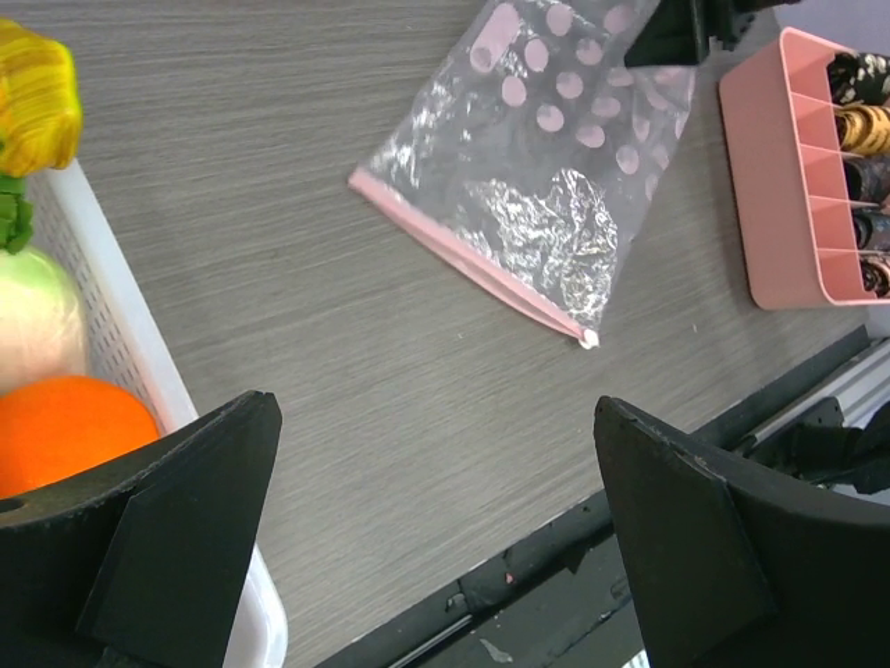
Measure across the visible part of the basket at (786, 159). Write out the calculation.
Actual size ≈ 28.8 cm
Edge pixels: (778, 39), (818, 306)
Size in pixels = sqrt((818 - 778)^2 + (306 - 39)^2) = 270 px
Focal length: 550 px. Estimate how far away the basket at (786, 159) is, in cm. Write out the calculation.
Depth = focal length * actual size / size in pixels = 550 * 28.8 / 270 = 58.7 cm
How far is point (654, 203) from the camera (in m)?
0.571
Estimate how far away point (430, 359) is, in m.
0.429
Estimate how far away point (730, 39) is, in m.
0.431
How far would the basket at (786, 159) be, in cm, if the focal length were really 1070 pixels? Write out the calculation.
Depth = focal length * actual size / size in pixels = 1070 * 28.8 / 270 = 114.1 cm
